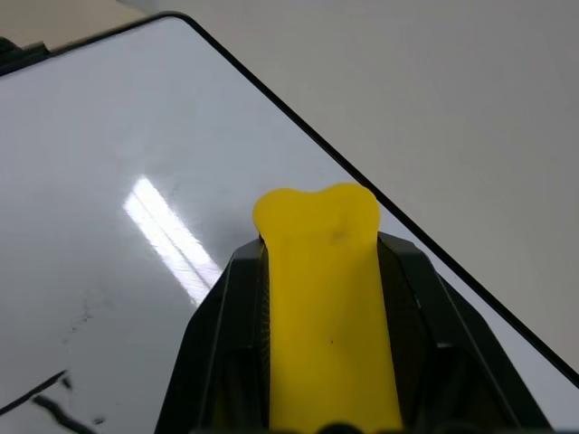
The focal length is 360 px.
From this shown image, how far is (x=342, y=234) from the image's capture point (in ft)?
0.307

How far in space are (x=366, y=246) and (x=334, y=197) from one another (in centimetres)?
1.7

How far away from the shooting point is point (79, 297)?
117mm

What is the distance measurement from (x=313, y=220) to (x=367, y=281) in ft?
0.069

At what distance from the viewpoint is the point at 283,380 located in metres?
0.077

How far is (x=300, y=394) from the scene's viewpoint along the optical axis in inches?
2.99

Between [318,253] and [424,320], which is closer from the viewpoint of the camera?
[424,320]

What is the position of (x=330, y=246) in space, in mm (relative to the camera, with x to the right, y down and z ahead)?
(12, 8, 92)

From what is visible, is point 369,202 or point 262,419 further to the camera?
point 369,202

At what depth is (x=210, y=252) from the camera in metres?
0.125

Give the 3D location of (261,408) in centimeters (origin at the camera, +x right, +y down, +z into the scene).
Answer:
(-0.4, 3.5, 6.4)

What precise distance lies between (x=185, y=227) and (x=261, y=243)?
0.045 m

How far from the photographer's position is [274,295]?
0.087m

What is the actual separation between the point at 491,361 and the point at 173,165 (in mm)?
117

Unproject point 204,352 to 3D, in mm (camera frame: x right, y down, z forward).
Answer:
(-14, 24, 62)

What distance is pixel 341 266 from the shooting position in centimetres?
9.0

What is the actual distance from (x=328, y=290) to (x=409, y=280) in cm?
2.2

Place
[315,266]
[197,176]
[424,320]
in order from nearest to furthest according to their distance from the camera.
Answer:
[424,320]
[315,266]
[197,176]

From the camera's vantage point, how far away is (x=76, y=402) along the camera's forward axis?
0.104 m

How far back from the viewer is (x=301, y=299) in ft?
0.284

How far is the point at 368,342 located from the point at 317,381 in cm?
1.5

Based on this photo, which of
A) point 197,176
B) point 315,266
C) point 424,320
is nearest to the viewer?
point 424,320

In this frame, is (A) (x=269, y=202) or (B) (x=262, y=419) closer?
(B) (x=262, y=419)
